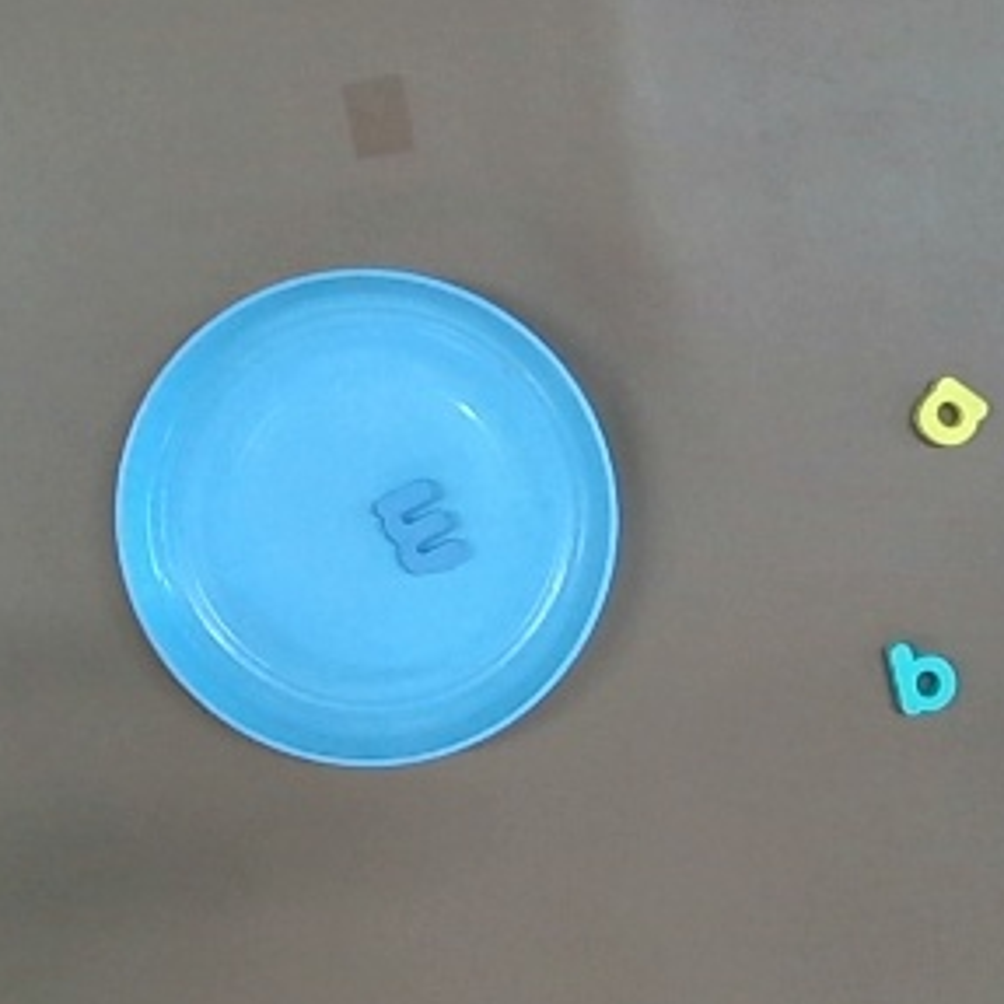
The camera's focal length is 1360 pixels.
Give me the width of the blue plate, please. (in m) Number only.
0.198
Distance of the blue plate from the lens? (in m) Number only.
0.554
